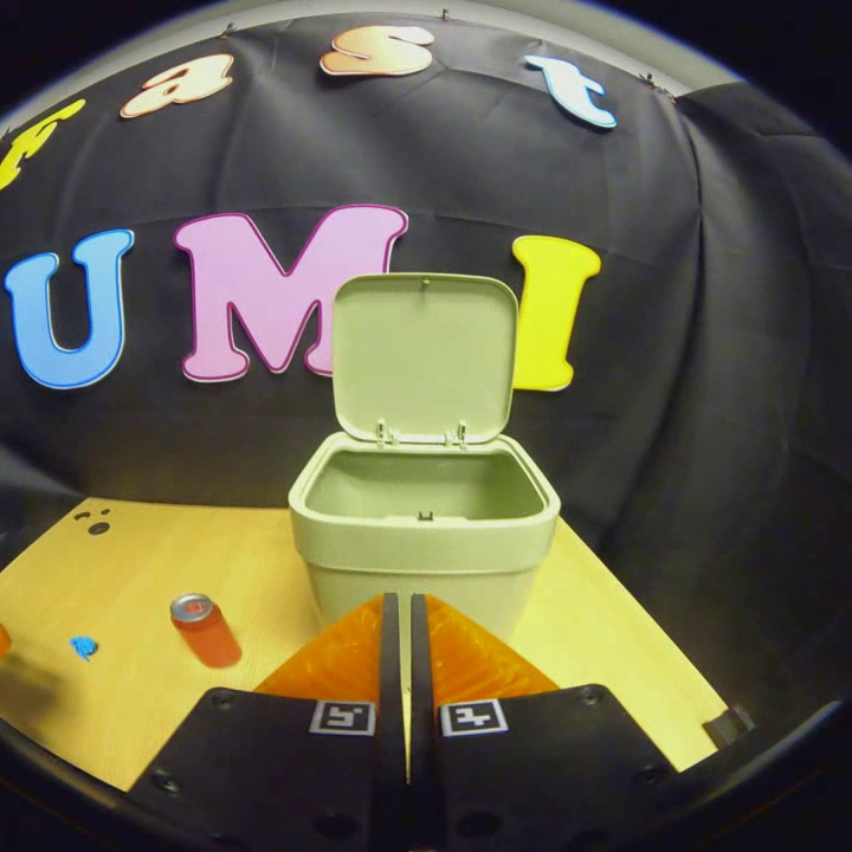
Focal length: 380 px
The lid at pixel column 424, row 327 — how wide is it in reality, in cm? Maybe 18.7 cm.
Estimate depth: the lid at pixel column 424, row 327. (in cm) Looks like 36.5 cm.
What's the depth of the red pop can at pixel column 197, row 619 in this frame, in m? I'd estimate 0.316 m.
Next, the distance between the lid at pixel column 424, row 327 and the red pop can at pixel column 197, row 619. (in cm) My estimate is 42.0 cm.
